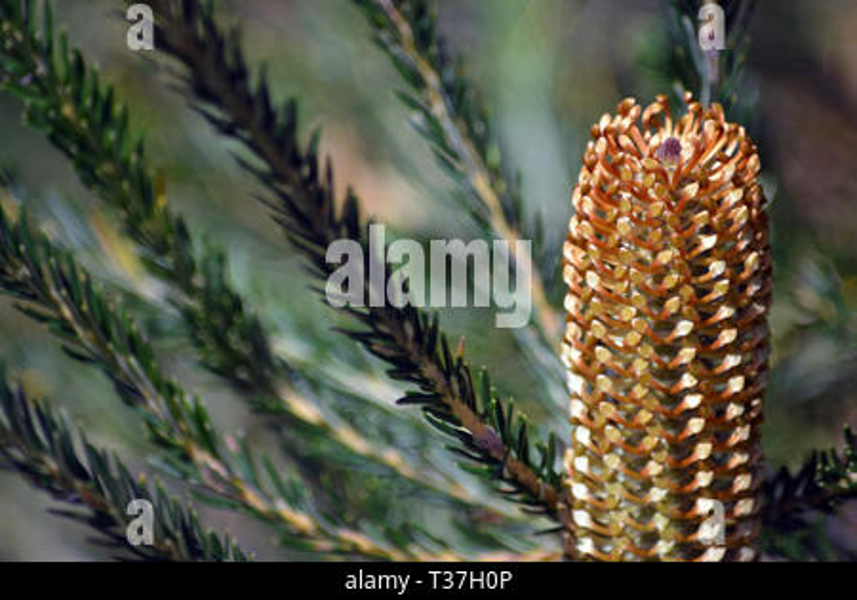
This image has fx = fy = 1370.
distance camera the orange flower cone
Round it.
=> Around 15 inches.
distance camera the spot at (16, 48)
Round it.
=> Around 14 inches.
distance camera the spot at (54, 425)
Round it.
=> Around 15 inches.
